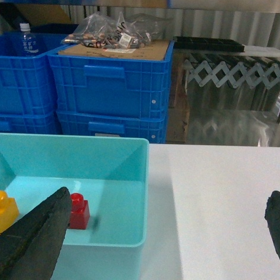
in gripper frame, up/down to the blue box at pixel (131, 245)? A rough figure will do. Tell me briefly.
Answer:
Target offset 15 cm down.
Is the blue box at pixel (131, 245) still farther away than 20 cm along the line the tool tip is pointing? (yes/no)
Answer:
no
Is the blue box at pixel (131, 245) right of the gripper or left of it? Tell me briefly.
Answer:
Looks like left.
